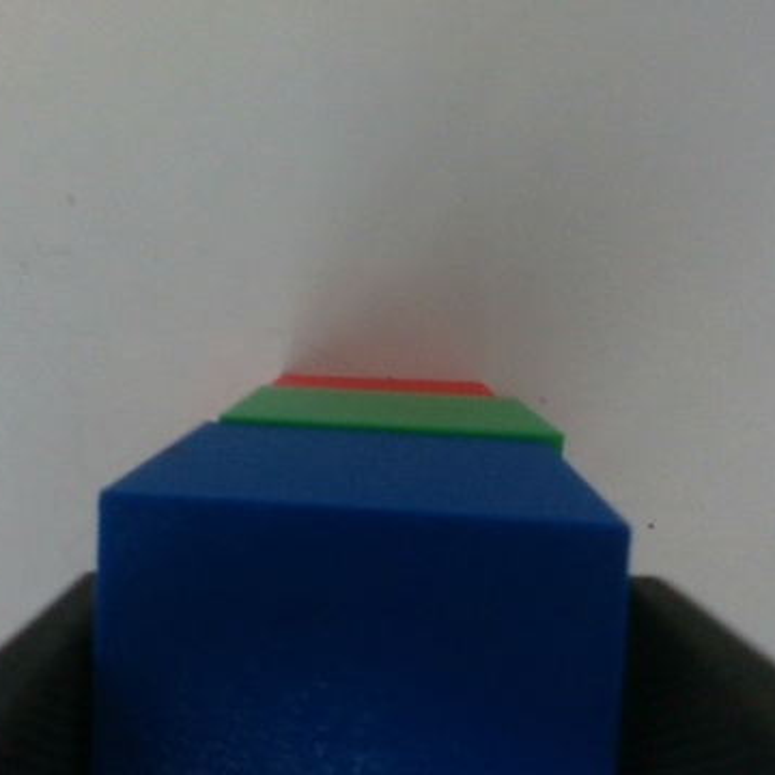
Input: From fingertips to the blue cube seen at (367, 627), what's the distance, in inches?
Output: around 1 inch
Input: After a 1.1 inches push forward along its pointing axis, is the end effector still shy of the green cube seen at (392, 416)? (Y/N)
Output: Y
